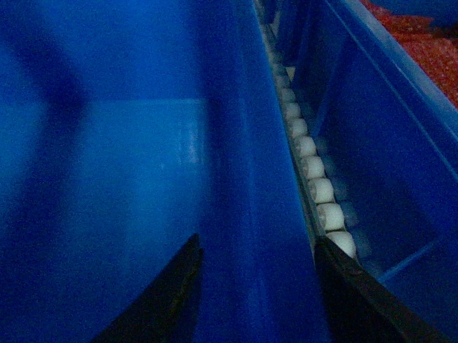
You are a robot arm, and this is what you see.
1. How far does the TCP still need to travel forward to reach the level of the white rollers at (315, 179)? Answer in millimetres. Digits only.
220
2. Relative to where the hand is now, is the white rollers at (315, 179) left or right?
right
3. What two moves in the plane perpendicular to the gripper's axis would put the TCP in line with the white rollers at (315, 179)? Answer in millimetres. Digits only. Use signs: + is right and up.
[84, -104]
